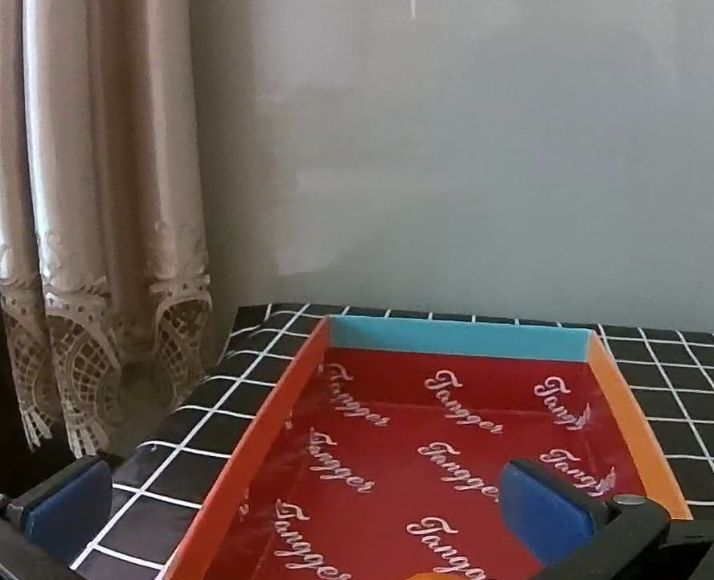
The depth of the surface at (639, 81) is 48.5 centimetres.
The depth of the surface at (248, 399) is 38.3 centimetres.
The depth of the surface at (354, 135) is 56.1 centimetres.
The depth of the surface at (470, 524) is 26.0 centimetres.
The depth of the surface at (73, 166) is 47.8 centimetres.
The depth of the surface at (90, 138) is 49.5 centimetres.
